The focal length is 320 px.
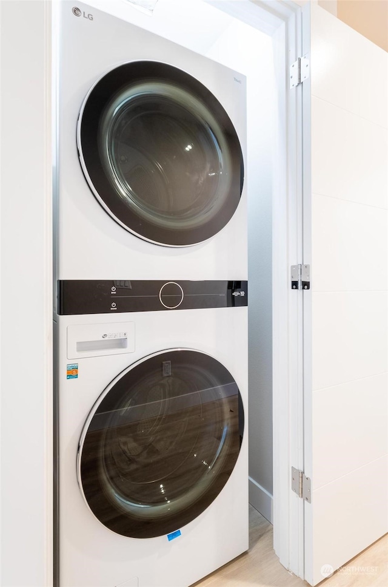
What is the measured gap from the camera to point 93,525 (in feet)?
3.08

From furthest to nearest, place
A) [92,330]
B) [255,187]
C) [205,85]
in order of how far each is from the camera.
[255,187] → [205,85] → [92,330]

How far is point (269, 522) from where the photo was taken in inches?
58.9

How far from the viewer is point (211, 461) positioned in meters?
1.15

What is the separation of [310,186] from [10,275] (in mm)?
1007

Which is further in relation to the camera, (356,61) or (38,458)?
(356,61)

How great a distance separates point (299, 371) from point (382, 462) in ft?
2.12

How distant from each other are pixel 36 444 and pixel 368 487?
1352 mm

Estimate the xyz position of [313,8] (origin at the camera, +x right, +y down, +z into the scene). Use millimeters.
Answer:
(428, -1023, 1152)

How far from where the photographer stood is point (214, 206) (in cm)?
114

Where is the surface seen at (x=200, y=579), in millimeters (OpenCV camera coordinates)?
(23, 1036, 1165)

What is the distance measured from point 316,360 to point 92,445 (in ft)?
2.64

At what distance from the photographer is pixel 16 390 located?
64 centimetres

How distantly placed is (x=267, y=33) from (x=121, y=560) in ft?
6.42

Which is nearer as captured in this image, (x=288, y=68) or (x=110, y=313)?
(x=110, y=313)

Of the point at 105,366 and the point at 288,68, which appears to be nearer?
the point at 105,366

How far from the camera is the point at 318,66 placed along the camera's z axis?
1168 millimetres

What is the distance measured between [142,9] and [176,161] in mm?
927

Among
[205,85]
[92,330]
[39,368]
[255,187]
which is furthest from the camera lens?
[255,187]

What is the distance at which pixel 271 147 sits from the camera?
4.94 feet

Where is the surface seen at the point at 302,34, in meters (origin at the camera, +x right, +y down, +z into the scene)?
(0.40, -0.95, 1.18)

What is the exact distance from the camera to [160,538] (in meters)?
1.06

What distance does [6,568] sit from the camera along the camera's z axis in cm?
62
